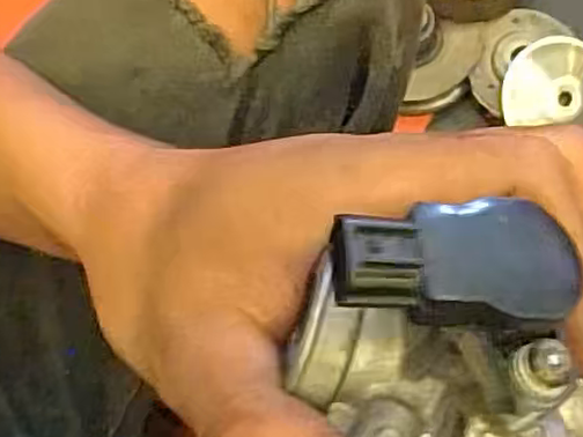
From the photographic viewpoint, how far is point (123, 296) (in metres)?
0.184

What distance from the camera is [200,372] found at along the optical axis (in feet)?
0.520

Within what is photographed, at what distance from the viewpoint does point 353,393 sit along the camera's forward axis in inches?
5.90

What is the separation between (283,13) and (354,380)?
183 millimetres

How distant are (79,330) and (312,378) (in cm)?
30.4

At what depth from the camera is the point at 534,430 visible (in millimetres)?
129

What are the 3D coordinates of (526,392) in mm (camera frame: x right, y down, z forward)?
(39, 29, 119)

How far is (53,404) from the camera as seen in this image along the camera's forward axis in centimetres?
42.1

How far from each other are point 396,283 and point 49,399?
342mm

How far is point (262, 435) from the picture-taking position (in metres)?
0.138

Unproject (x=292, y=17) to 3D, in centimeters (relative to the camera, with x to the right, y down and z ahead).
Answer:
(0.1, -7.9, 29.4)

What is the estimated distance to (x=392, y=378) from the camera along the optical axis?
0.148 meters

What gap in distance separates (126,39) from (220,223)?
169mm

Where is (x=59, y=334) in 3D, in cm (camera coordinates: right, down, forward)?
(-11.6, 6.0, 42.3)

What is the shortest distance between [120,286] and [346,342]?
6.5 centimetres

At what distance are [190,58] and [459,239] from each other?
0.209 metres

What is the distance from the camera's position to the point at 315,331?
0.145 meters

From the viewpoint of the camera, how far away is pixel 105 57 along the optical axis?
321mm
